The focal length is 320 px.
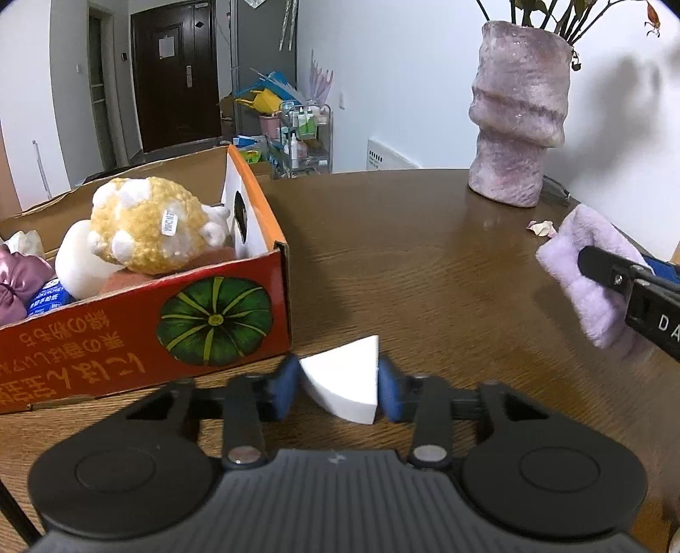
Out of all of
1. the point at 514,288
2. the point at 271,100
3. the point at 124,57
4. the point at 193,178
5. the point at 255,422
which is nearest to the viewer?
the point at 255,422

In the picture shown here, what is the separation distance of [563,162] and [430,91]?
0.516 meters

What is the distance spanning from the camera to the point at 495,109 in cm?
30.1

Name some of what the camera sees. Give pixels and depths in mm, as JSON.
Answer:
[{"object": "yellow plush toy", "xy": [145, 229], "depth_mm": 134}, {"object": "orange cardboard box", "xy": [140, 332], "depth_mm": 125}, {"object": "white wedge-shaped sponge", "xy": [347, 383], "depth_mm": 139}]

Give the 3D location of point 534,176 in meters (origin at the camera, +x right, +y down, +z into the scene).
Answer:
(0.250, -0.137, 0.333)

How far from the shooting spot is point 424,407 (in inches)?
3.21

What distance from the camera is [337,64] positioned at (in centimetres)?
140.6

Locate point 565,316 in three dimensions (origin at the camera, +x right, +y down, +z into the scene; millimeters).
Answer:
(177, 25, 201)

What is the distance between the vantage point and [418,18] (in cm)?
70.9

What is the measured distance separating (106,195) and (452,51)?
0.873 m

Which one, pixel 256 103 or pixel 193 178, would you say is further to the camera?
pixel 256 103

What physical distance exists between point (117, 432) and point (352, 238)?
24.2 centimetres

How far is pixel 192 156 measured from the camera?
0.913 feet

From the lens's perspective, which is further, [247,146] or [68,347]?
[247,146]

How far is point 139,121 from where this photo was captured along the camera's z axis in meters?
3.249

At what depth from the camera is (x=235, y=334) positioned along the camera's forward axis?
15.0 cm

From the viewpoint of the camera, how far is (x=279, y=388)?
10.4 centimetres

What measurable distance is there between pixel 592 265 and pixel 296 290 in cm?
19.2
